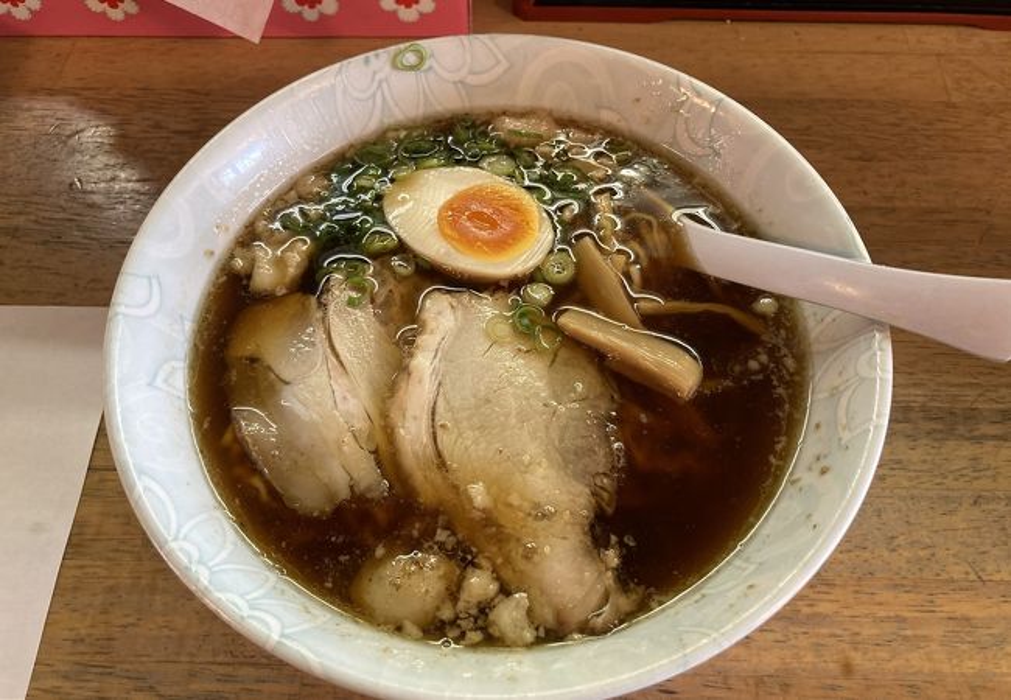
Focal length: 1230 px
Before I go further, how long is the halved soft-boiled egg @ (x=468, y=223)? I'd say 0.054 m.
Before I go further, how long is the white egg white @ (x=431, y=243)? I'd say 0.053 m.
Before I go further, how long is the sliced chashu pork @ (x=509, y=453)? I'd say 0.100 m.
